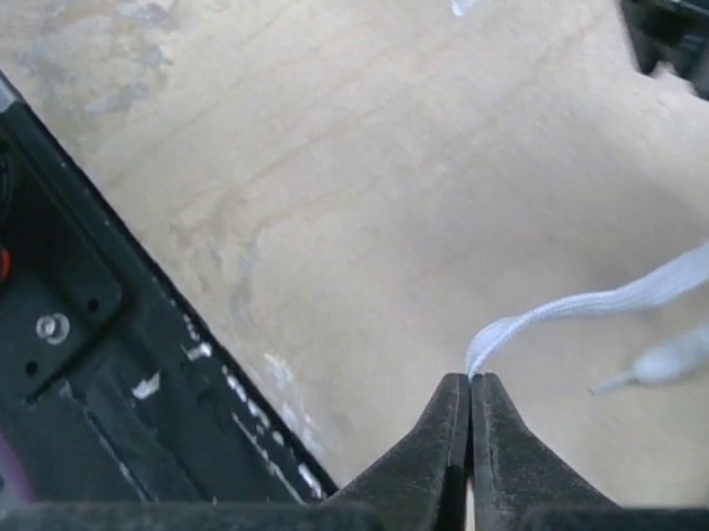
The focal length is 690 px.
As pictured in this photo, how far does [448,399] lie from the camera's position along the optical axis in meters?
0.12

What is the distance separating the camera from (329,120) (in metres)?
0.31

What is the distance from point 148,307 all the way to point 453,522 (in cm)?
26.7

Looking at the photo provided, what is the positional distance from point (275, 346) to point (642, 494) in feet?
0.52

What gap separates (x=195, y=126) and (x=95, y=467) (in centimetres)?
15.7

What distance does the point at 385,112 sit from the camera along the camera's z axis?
11.68 inches

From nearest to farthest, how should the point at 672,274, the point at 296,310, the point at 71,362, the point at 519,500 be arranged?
the point at 519,500 → the point at 672,274 → the point at 296,310 → the point at 71,362

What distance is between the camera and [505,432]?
0.335 feet

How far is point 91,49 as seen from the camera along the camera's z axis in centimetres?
36.9

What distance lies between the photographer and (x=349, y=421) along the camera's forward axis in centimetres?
27.4

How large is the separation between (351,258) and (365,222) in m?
0.02

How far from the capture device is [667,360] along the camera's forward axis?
230 mm

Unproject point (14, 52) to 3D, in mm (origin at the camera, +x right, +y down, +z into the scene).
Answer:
(-168, -106, 388)

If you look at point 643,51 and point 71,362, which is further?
point 71,362

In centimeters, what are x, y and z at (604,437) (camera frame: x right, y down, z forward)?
(9.0, 6.2, 23.3)

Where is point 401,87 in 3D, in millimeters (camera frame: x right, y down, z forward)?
(21, -75, 296)

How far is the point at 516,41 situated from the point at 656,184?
84mm

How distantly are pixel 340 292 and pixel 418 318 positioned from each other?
3.6cm

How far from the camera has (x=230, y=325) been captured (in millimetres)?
305

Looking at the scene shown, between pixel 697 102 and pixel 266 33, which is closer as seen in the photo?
pixel 697 102

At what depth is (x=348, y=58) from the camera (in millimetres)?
310

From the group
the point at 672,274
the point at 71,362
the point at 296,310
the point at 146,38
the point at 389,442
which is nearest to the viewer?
the point at 672,274
